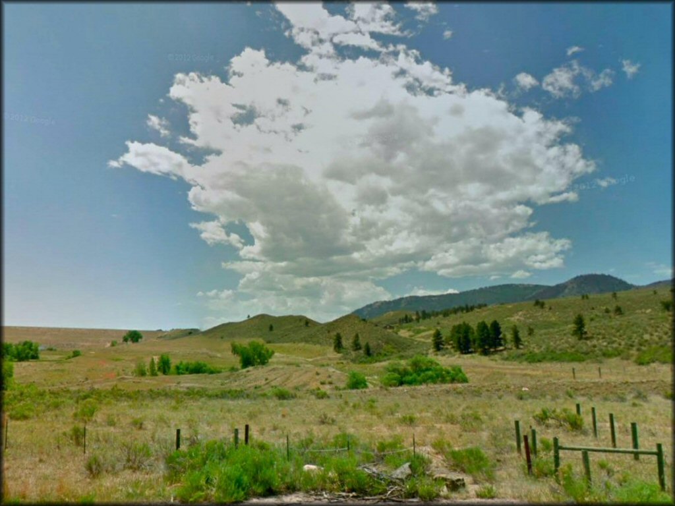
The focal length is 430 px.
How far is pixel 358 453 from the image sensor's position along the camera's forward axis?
44.9 feet

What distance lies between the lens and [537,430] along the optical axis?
18.0 metres

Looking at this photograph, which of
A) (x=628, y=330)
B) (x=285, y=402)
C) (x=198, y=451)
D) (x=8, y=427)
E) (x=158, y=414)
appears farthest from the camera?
(x=628, y=330)

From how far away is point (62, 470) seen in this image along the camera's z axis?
1238cm

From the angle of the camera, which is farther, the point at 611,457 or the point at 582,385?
the point at 582,385

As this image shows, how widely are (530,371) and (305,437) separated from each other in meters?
45.2

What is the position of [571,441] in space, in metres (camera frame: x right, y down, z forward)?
(8.92, 7.16, 16.27)

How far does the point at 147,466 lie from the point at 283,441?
546 cm

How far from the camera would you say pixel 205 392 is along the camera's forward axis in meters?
42.1

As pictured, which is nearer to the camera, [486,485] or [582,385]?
[486,485]

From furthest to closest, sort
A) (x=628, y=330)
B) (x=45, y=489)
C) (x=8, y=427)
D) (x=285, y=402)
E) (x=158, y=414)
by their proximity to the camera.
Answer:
(x=628, y=330) → (x=285, y=402) → (x=158, y=414) → (x=8, y=427) → (x=45, y=489)

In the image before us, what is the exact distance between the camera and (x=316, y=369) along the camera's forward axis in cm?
6106

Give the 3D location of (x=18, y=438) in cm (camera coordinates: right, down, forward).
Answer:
(-1254, 729, 1678)

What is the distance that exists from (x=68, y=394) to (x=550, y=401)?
38635mm

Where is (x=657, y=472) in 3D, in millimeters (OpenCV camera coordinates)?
(8712, 5984, 11633)

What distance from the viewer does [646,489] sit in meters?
9.01

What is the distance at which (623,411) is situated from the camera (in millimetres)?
22562

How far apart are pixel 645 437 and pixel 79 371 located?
79.4 m

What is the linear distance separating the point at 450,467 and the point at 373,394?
83.2ft

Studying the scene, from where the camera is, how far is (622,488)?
32.1 ft

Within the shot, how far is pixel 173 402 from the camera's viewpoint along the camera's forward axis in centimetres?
3152

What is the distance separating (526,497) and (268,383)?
153 ft

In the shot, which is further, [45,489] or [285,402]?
[285,402]
